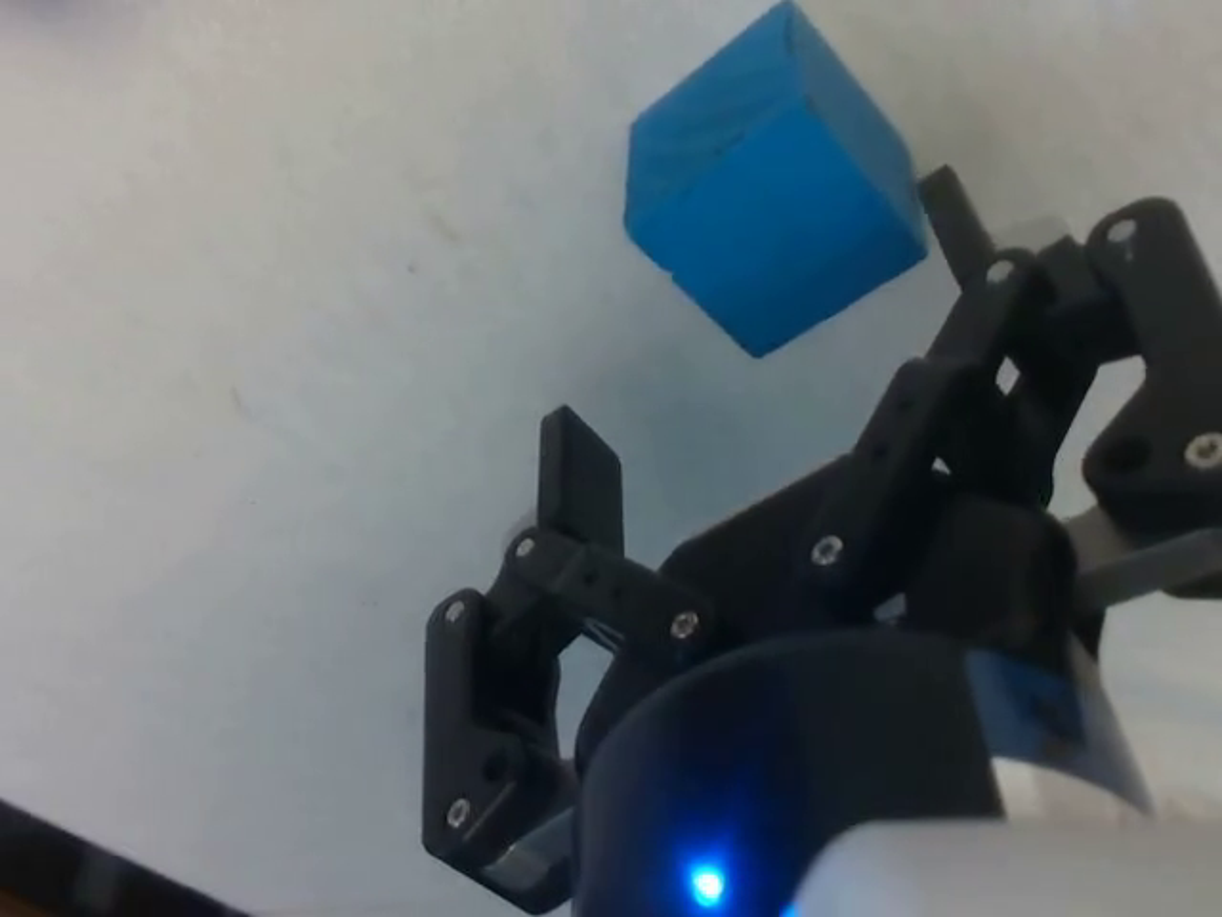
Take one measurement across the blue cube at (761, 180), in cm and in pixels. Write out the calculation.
Physical span ≈ 6.8 cm
Edges: (682, 81), (856, 301)
Apparent span = sqrt((856 - 682)^2 + (301 - 81)^2) = 280 px
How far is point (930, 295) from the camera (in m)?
0.326
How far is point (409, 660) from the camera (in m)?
0.462
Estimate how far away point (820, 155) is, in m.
0.244
